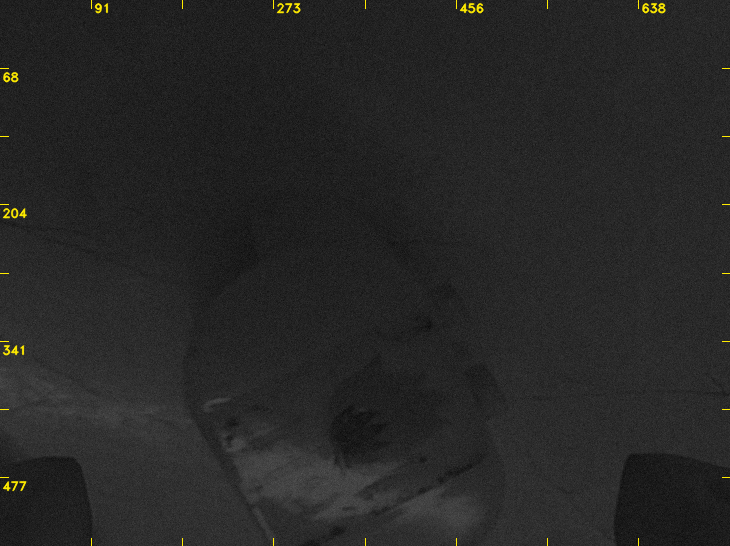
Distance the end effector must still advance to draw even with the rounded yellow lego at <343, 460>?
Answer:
0.8 inches
